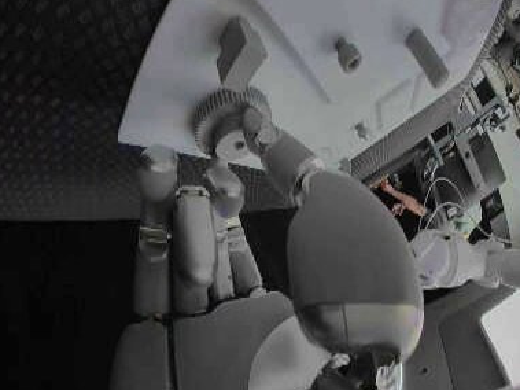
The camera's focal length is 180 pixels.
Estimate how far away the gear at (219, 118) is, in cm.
12.0
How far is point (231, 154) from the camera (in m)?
0.140
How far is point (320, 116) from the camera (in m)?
0.186
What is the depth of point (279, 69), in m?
0.116
